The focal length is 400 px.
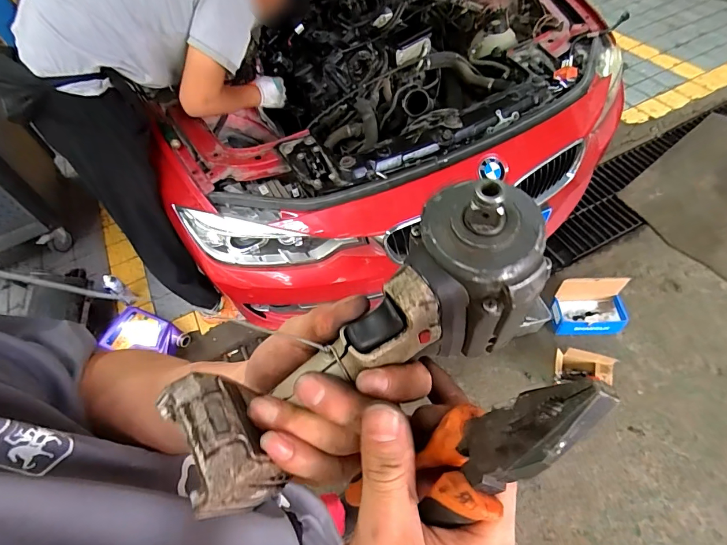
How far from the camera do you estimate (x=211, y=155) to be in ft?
4.043

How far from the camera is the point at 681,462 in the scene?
128.6cm

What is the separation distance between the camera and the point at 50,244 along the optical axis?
1991 millimetres

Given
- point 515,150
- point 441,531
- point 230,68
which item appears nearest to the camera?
point 441,531

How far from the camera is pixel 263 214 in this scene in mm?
1094

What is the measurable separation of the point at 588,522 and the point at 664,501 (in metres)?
0.272

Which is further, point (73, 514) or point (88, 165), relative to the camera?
point (88, 165)

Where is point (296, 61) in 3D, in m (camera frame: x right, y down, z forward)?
(-0.253, -0.794, 1.493)

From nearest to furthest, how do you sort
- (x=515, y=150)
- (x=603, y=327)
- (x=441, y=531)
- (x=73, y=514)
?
(x=441, y=531)
(x=73, y=514)
(x=515, y=150)
(x=603, y=327)

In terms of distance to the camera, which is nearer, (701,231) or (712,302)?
(712,302)

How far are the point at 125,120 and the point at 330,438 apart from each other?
113.5 cm

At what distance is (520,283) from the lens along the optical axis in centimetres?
17.1

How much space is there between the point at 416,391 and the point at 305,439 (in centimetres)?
6.2

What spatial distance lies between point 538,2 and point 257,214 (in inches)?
52.42

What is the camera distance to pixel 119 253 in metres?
2.056

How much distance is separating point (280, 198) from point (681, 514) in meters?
1.535

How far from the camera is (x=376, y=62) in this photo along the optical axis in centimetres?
136.4

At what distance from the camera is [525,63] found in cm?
136.3

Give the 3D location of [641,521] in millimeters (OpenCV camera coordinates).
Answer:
(844, 758, 1206)

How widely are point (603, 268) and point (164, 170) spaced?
1.776m

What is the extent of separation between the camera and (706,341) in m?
1.516

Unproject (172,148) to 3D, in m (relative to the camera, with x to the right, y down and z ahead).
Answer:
(-0.551, -0.358, 1.147)
